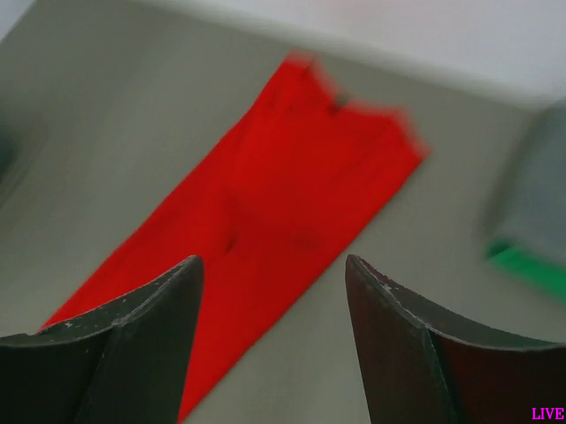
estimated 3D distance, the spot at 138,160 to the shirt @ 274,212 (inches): 9
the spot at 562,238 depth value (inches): 13
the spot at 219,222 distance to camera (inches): 17
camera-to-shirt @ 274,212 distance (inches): 16
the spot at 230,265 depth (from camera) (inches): 16
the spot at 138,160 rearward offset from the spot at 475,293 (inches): 5
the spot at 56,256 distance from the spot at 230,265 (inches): 10
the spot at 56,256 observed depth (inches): 18
